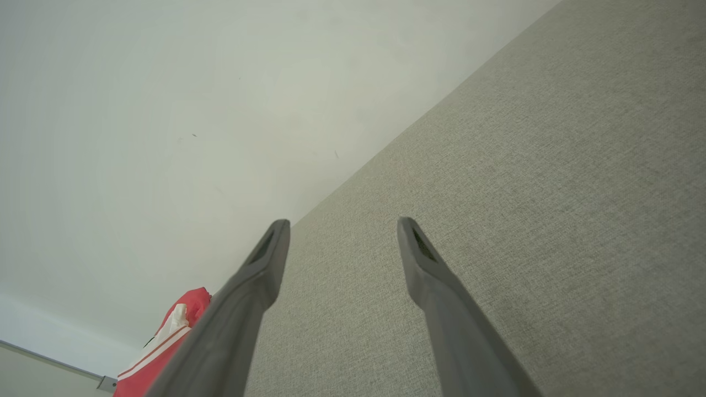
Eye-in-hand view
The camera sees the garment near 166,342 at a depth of 18 inches.
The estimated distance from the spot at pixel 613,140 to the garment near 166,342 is 25 inches.
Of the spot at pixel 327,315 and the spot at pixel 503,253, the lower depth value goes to the spot at pixel 503,253.
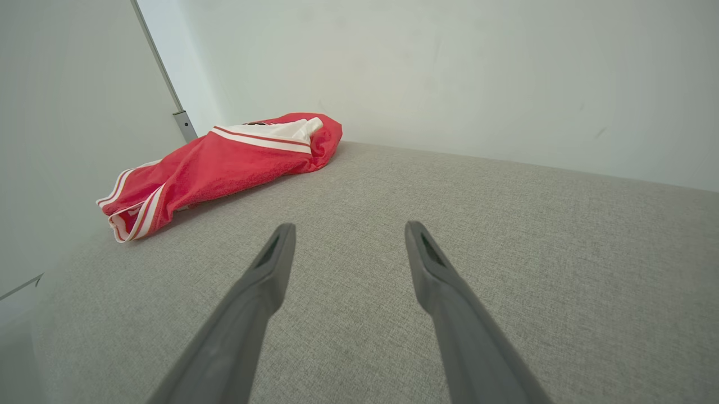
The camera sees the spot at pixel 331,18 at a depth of 23 inches.
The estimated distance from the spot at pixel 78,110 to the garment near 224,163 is 29 inches.
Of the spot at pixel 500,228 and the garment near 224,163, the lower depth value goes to the spot at pixel 500,228.
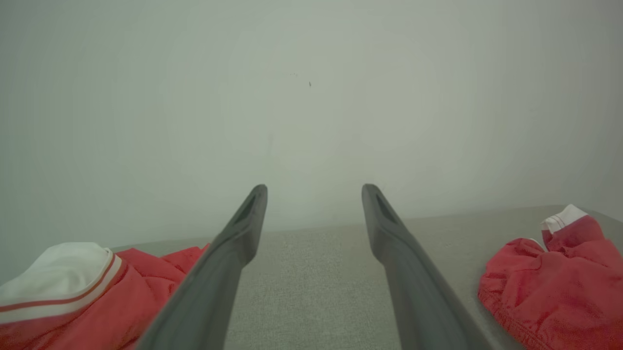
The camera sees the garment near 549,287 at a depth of 8 inches.
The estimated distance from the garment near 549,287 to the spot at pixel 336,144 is 16 inches.
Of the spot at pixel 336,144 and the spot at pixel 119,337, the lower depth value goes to the spot at pixel 119,337.
